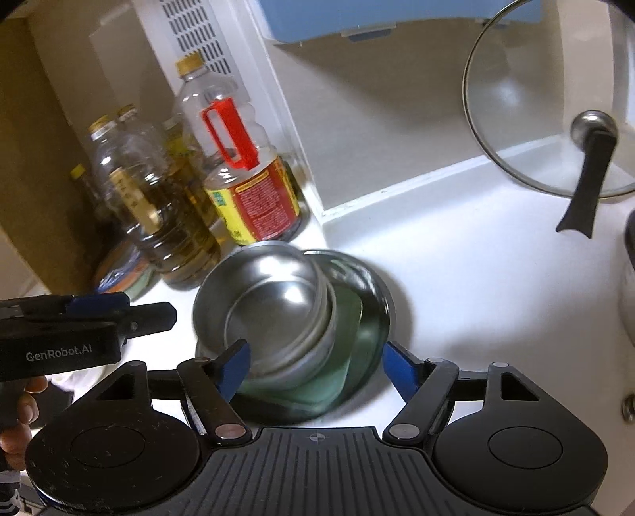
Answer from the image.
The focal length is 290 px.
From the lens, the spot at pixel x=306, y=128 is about 28.7 cm away.
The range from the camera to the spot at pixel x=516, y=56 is 25.3 cm.
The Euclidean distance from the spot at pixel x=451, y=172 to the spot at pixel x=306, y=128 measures 20.2 cm.
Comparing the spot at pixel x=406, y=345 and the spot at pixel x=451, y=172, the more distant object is the spot at pixel x=451, y=172.
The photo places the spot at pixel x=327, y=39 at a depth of 22.5 cm.
